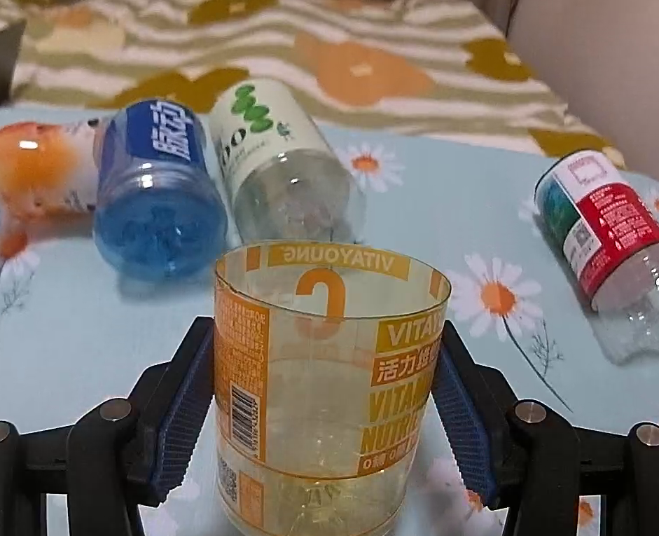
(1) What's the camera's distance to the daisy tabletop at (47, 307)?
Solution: approximately 19.0 centimetres
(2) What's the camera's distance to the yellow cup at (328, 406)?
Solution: approximately 8.5 centimetres
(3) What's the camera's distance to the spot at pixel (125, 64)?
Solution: approximately 76.9 centimetres
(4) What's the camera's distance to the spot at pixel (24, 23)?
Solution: approximately 59.4 centimetres
